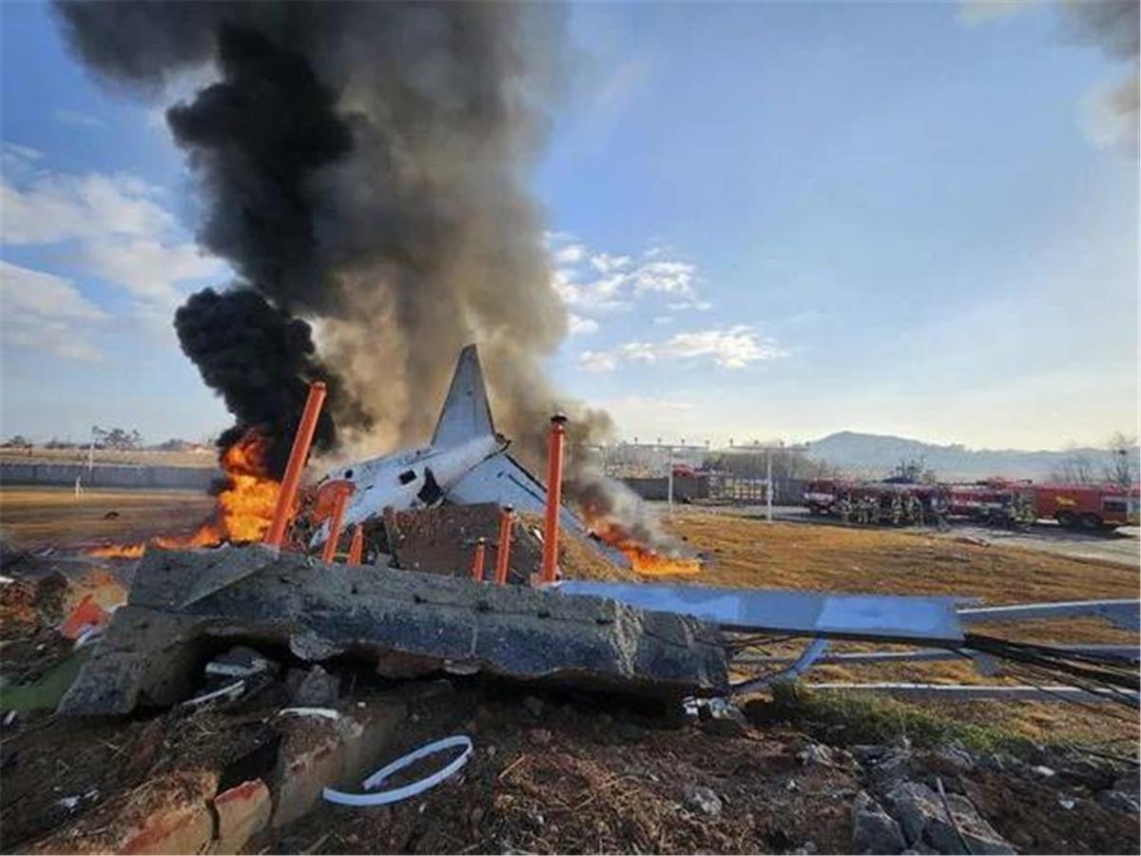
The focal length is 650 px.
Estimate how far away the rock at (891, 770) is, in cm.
320.9
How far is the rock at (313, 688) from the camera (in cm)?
342.4
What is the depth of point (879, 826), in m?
2.596
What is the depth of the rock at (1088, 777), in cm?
349.4
